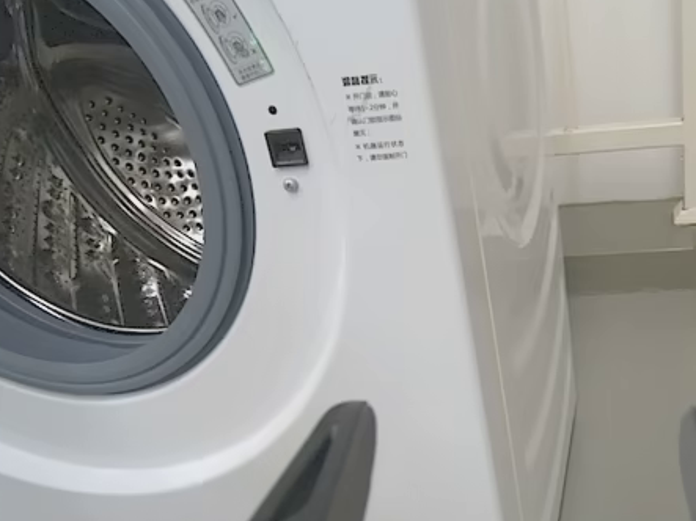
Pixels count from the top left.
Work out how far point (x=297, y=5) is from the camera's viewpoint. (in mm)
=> roughly 402 millimetres
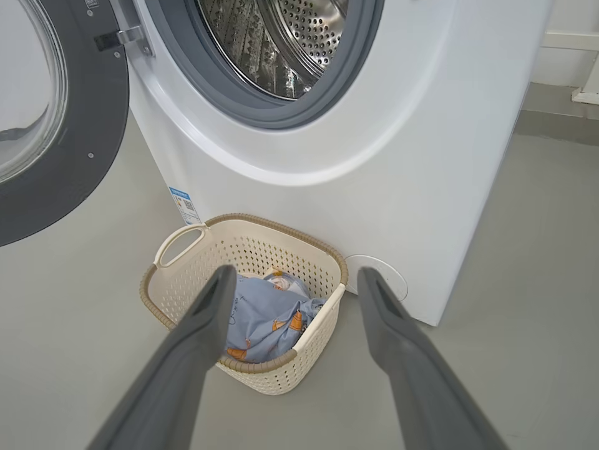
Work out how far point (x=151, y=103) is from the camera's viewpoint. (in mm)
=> roughly 494 millimetres
